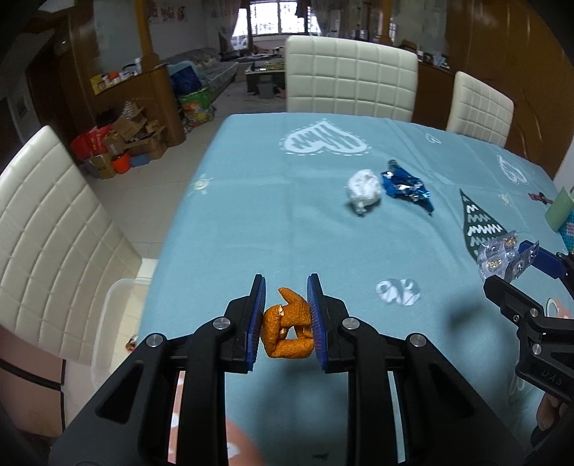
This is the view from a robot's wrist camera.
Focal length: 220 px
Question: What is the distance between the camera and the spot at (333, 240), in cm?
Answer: 24.4 cm

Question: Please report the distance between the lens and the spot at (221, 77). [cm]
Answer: 284.1 cm

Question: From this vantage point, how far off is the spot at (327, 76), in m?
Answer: 0.494 m

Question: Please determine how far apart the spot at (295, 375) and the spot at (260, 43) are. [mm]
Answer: 6347 mm

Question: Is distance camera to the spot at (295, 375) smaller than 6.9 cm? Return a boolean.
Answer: False

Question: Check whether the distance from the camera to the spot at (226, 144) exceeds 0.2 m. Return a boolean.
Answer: True

